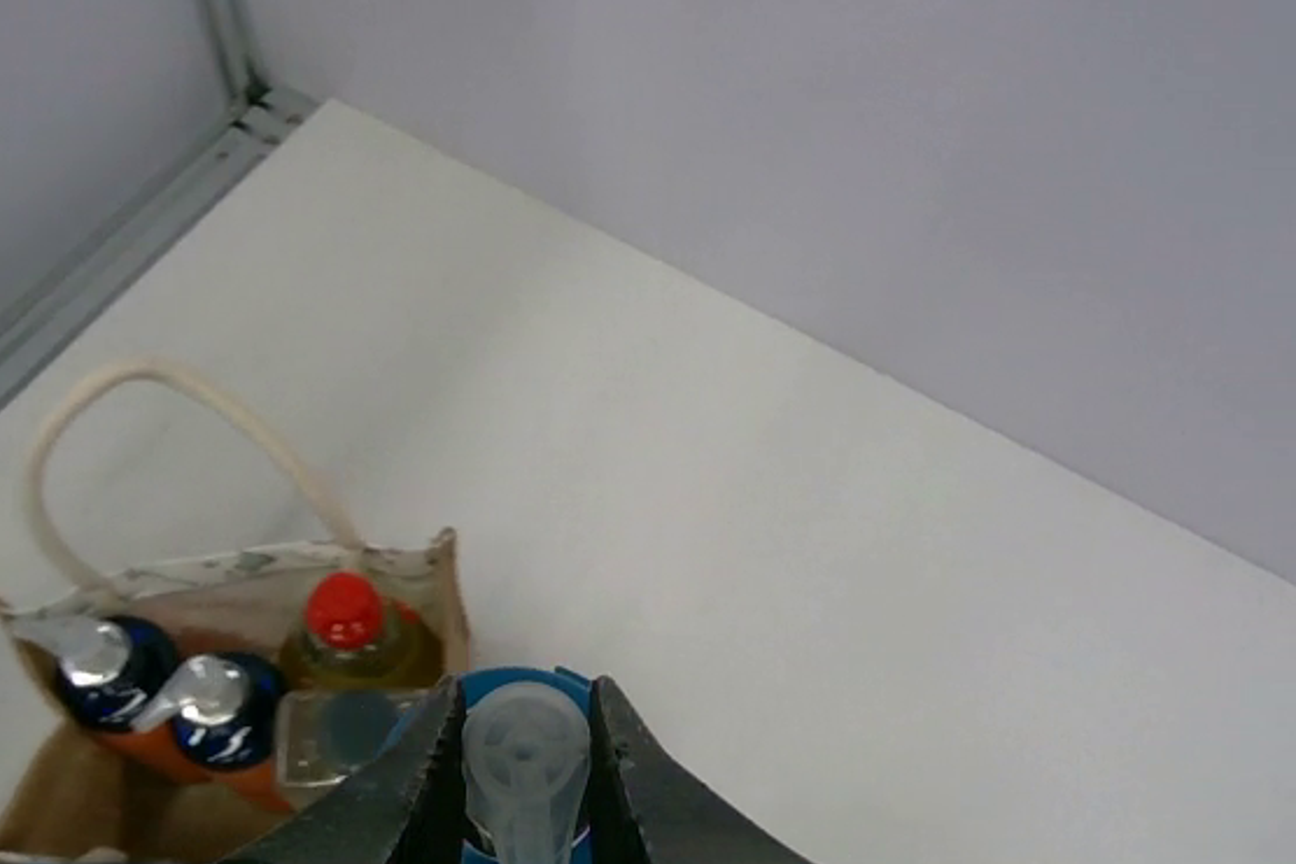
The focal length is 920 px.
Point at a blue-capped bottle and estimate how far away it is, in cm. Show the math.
Position in the image: (215, 704)
Edge pixels: (207, 772), (274, 668)
Size in the image = √((274 - 207)² + (772 - 668)²) = 124 px
Real size ≈ 5.4 cm
Depth = focal length × real size / size in the image = 920 × 5.4 / 124 = 40.1 cm
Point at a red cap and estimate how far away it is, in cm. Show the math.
Position in the image: (346, 606)
Edge pixels: (306, 611), (383, 611)
Size in the image = 383 - 306 = 77 px
Real size ≈ 3.0 cm
Depth = focal length × real size / size in the image = 920 × 3.0 / 77 = 35.8 cm
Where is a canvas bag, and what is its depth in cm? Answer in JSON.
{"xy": [80, 802], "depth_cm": 42.2}
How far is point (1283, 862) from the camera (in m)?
0.547
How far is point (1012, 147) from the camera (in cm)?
49.9
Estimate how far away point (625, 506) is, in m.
0.621
